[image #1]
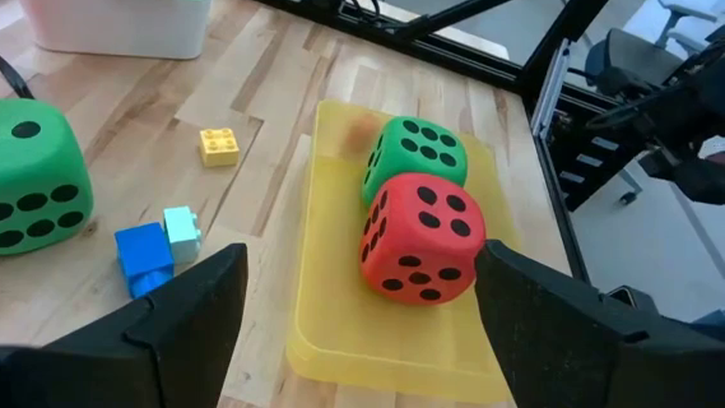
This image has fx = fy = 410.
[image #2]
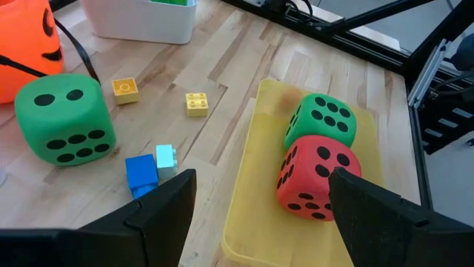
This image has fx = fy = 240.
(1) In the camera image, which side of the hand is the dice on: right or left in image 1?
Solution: Left
